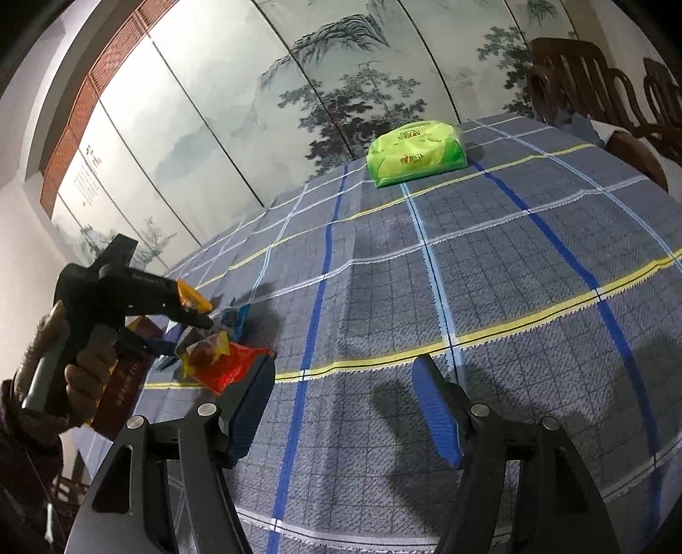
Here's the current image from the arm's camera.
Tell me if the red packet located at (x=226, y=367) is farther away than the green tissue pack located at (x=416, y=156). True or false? False.
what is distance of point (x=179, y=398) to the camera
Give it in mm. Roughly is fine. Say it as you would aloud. Two hundred thirty-two millimetres.
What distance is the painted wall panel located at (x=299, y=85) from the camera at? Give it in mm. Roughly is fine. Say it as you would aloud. Seven hundred eighty-four millimetres.
